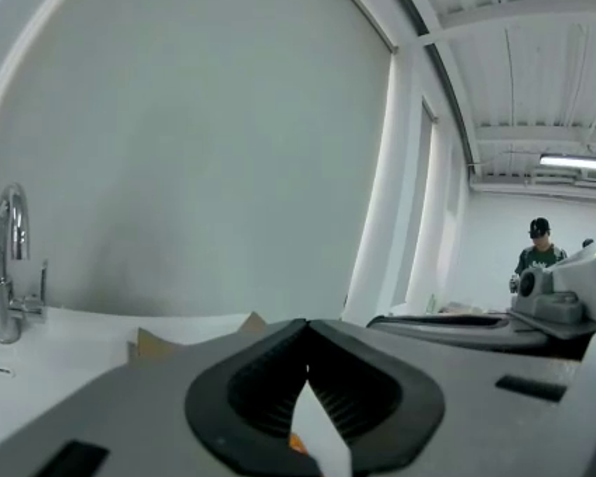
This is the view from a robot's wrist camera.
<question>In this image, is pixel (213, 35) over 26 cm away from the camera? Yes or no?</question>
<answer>Yes</answer>
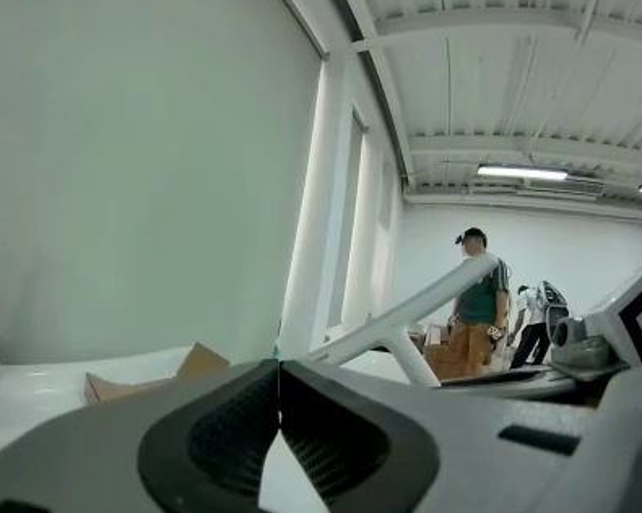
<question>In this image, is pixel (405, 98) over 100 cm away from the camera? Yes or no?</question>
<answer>Yes</answer>
